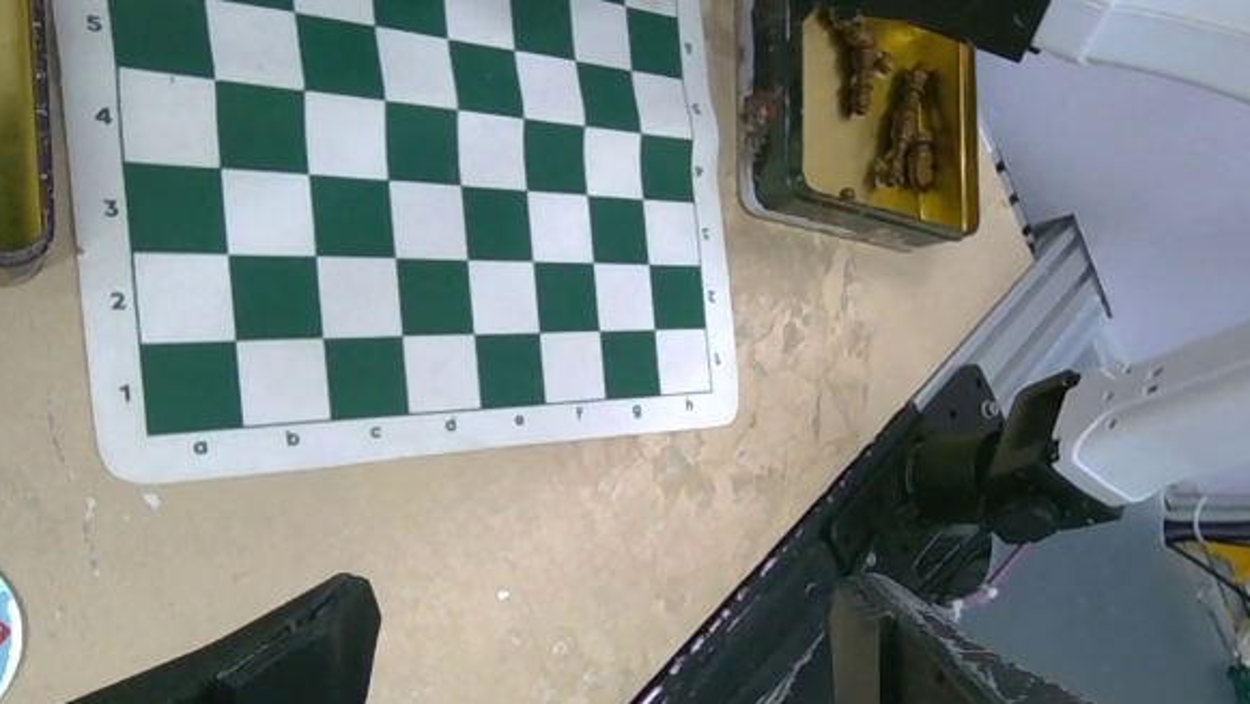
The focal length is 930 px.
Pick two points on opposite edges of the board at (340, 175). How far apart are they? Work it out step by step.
Real span: about 33.8 cm
Edge pixels: (73, 202), (718, 137)
Span in pixels = sqrt((718 - 73)^2 + (202 - 137)^2) = 648 px
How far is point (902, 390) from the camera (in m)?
0.652
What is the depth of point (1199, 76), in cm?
28.2
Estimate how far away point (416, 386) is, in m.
0.440
